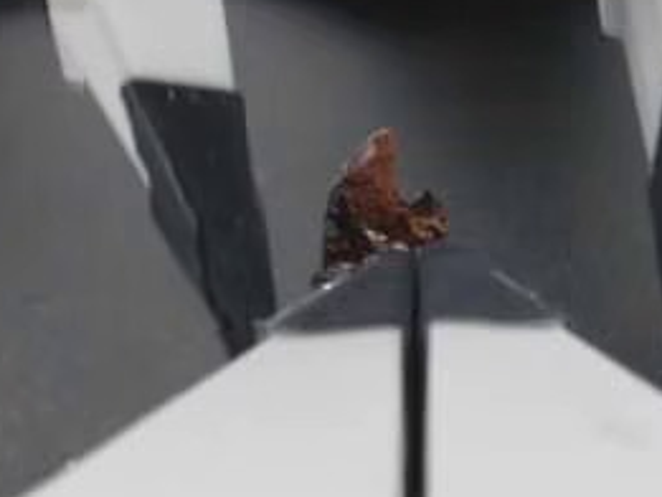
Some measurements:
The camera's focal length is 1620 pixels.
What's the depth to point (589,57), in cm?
51.2

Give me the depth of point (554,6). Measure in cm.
53.2

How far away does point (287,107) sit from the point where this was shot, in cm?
52.6

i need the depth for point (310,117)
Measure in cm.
52.0

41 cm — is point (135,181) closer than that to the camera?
No.

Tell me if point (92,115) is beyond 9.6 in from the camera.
Yes.

